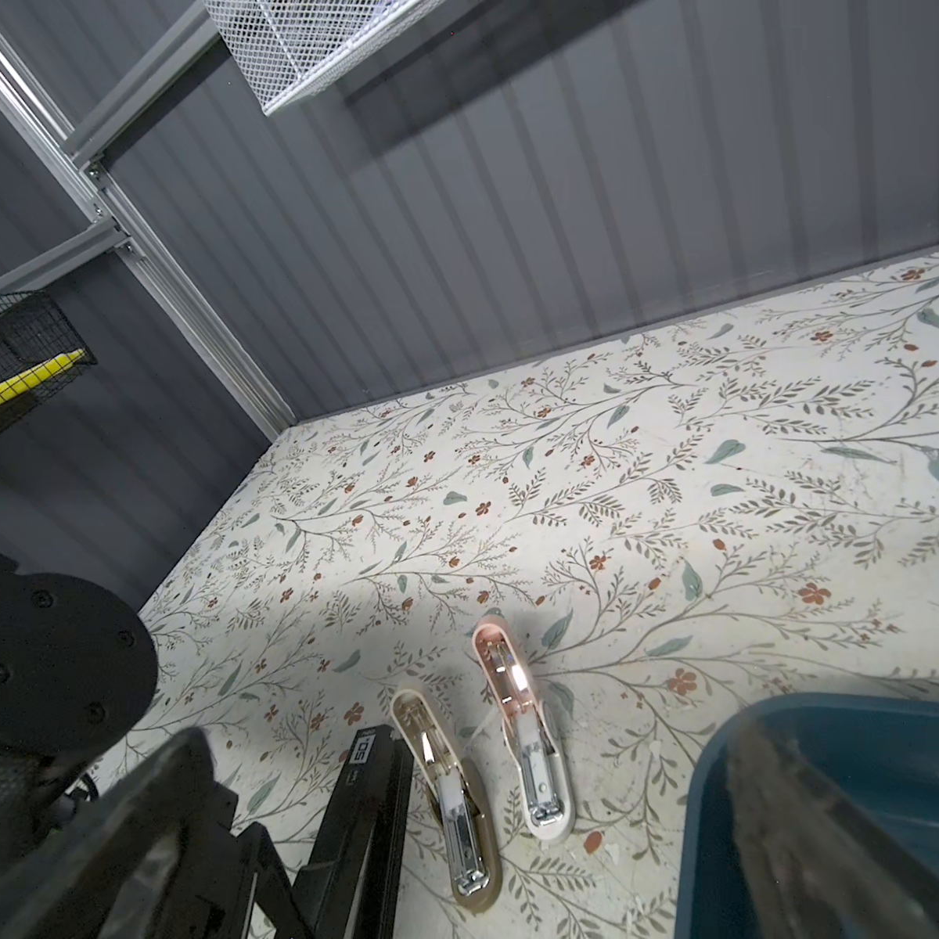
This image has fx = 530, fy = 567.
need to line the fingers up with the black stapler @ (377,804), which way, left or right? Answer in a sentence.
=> For alignment with the black stapler @ (377,804), the direction of travel is left.
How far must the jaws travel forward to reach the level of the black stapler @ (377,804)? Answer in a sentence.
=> To be level with the black stapler @ (377,804), the gripper must still advance 13.5cm.
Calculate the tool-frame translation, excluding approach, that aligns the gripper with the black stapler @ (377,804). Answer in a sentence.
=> The alignment correction needed for the black stapler @ (377,804) in the end effector's frame is 5.6cm left and 23.2cm down.
